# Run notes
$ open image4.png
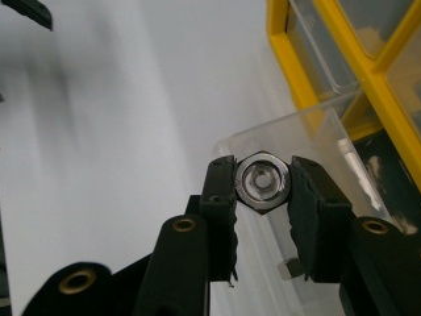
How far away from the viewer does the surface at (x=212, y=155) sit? 11.1 in
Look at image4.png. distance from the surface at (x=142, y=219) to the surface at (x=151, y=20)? 9.2 in
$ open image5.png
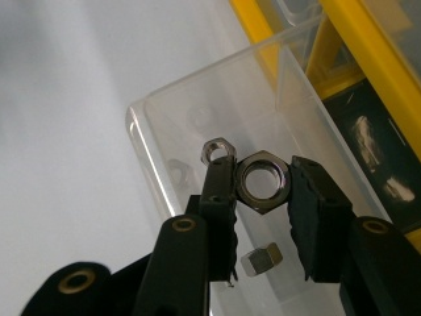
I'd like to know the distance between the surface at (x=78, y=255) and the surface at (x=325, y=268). 8.0 in
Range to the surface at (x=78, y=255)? 8.8 in
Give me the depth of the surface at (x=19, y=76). 10.8 in
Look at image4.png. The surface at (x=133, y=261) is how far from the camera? 10.3 in
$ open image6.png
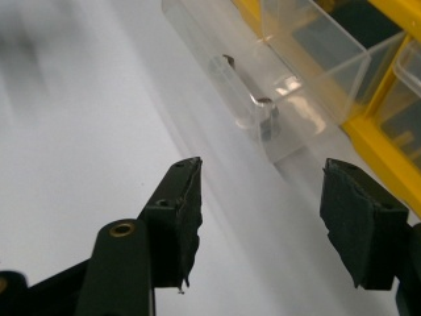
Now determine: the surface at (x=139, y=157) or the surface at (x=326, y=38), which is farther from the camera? the surface at (x=139, y=157)
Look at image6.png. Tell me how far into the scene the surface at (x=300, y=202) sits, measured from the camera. 8.6 in
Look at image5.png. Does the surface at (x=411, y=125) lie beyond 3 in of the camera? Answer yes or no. yes
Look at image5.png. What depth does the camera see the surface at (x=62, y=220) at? 9.1 in
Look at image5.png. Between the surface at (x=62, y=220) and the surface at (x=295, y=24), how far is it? 8.5 in
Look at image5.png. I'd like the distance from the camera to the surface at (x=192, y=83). 5.1 in
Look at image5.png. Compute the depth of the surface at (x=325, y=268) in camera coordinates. 2.9 in
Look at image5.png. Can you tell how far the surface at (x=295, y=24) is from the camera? 5.2 in
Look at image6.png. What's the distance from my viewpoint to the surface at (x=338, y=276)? 7.6 in
